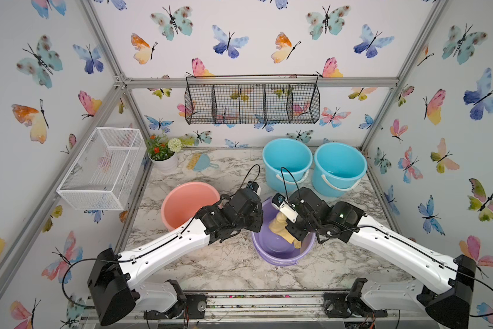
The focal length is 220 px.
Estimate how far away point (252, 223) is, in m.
0.67
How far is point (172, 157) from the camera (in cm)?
105.0
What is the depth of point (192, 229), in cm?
49.9
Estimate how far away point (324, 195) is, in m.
1.04
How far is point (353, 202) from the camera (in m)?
1.02
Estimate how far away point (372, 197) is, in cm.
103.8
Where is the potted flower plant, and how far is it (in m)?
(163, 153), 1.021 m
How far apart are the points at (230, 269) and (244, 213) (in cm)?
37.5
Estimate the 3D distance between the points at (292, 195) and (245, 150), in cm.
67.2
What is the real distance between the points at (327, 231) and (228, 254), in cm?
48.5
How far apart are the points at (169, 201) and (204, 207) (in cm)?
30.4
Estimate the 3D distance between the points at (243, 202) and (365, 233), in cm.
28.0
